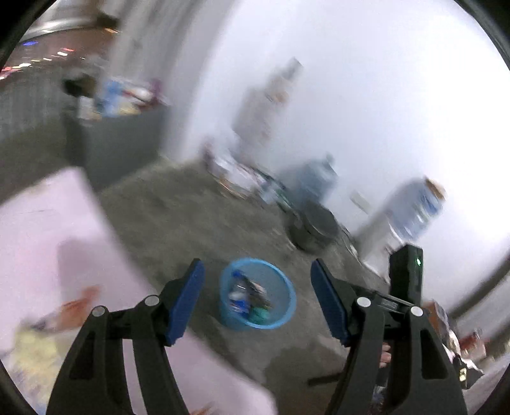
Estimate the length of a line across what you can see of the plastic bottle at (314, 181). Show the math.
Physical size ≈ 36.3 cm
Opposite edges: (287, 193), (336, 173)
Apparent size = √((336 - 287)² + (193 - 173)²) = 53 px
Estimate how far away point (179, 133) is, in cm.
110.0
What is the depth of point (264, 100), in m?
1.16
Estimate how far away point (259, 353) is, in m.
0.61
